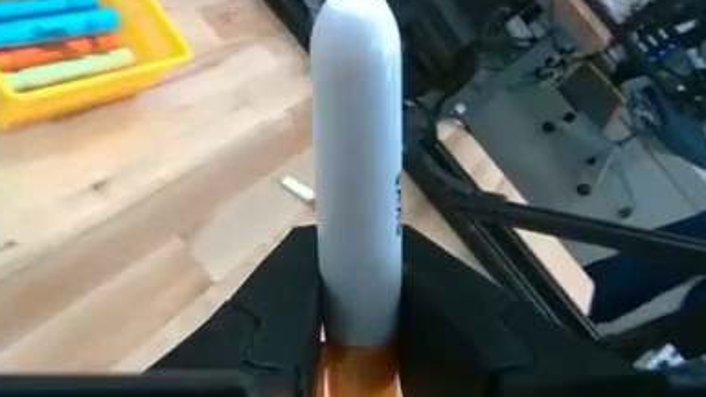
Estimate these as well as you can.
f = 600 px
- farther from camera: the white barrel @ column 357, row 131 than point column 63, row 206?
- No
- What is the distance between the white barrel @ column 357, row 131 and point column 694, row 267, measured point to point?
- 0.587 m
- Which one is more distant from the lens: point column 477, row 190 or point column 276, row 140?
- Point column 477, row 190
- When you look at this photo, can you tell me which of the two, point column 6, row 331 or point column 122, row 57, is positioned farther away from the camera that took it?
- Point column 122, row 57
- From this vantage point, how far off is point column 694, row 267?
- 0.568 m
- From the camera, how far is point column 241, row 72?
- 0.557 m
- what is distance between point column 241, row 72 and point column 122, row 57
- 0.140 m
